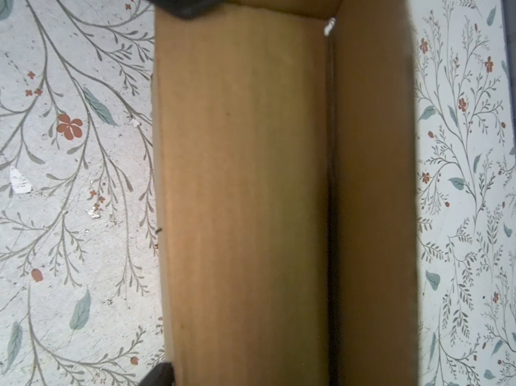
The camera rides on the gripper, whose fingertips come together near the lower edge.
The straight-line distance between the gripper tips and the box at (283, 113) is 0.08 m.
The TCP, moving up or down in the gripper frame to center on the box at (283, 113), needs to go 0.08 m up.
